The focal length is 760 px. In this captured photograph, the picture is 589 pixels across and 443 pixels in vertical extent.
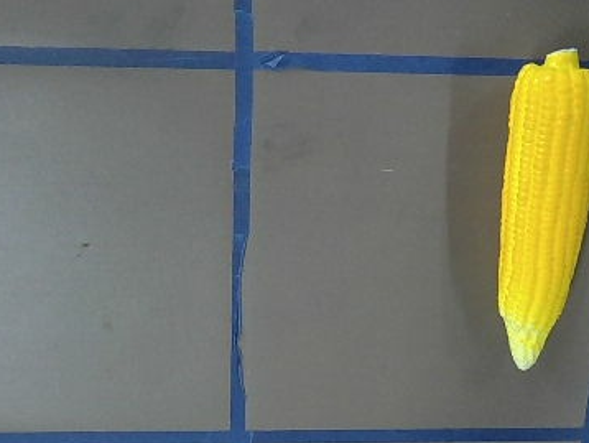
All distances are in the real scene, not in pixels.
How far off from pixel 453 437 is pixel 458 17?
0.876 feet

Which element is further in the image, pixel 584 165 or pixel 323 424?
pixel 323 424

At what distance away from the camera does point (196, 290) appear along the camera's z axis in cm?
46.8

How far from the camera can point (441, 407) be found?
0.496 m

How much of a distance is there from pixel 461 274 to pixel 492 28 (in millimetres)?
147

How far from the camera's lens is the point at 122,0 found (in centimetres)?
42.8

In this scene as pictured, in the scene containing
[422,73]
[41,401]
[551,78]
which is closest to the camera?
[551,78]

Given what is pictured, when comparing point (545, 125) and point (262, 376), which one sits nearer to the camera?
point (545, 125)

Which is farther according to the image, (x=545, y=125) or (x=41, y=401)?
(x=41, y=401)

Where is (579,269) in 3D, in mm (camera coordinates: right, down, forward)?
(180, 30, 481)

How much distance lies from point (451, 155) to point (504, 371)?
0.148 meters

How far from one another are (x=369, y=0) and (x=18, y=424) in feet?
1.101

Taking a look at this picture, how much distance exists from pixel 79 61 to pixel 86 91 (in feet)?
0.054

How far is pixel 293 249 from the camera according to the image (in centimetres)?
46.6

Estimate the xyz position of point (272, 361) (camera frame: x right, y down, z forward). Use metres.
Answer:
(-0.014, 0.089, 0.482)

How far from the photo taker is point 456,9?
440 mm

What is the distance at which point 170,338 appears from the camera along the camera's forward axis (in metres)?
0.474

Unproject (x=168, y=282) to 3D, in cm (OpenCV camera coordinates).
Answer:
(-7.7, 3.7, 46.6)

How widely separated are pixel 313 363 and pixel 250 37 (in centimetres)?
20.3

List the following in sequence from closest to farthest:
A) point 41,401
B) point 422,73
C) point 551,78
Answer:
point 551,78
point 422,73
point 41,401

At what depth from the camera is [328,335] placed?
1.575 feet

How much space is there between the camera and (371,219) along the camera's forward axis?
465 mm

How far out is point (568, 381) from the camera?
1.634ft
